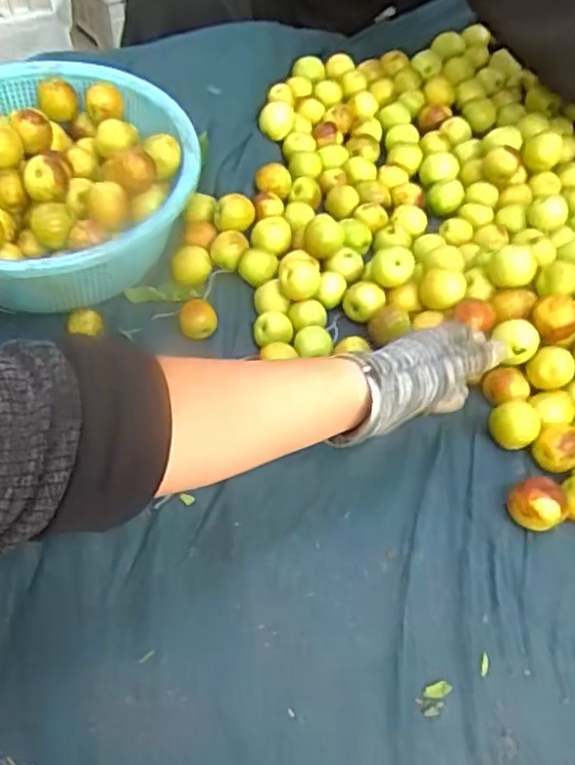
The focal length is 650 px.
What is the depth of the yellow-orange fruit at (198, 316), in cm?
55.4
